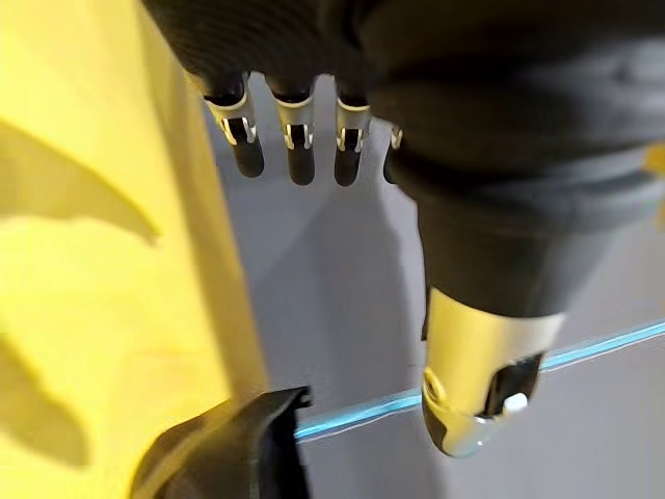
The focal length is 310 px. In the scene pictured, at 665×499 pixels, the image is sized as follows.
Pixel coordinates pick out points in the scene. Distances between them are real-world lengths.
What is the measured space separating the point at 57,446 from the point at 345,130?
17.0 cm

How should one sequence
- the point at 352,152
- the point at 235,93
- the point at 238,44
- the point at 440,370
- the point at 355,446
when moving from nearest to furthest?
the point at 238,44 < the point at 440,370 < the point at 235,93 < the point at 352,152 < the point at 355,446

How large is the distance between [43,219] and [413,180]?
0.502 ft

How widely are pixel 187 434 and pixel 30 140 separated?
0.139 meters

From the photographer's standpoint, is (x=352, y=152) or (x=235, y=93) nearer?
(x=235, y=93)

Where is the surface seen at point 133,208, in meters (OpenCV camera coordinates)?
(-0.118, -0.029, 0.178)

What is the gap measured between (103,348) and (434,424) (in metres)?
0.107

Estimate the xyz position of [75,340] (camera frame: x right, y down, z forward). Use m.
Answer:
(-0.107, 0.033, 0.126)

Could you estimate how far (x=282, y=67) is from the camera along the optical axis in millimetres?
70

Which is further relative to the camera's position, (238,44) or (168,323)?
(168,323)

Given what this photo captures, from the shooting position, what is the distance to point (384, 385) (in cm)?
68.5

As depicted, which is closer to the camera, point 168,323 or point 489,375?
point 489,375

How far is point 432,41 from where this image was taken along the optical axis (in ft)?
0.152

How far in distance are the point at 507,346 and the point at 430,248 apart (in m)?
0.029

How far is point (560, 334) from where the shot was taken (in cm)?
73.9

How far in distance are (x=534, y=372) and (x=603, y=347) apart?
0.916 meters

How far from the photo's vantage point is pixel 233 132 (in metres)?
0.142

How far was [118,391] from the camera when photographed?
0.100m

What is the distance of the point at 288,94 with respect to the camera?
12.2 cm

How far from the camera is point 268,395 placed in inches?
4.57

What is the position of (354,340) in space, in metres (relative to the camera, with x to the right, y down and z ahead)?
(0.029, 0.178, 0.683)

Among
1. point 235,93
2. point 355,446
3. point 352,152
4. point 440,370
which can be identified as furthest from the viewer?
point 355,446

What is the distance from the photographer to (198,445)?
0.086 meters
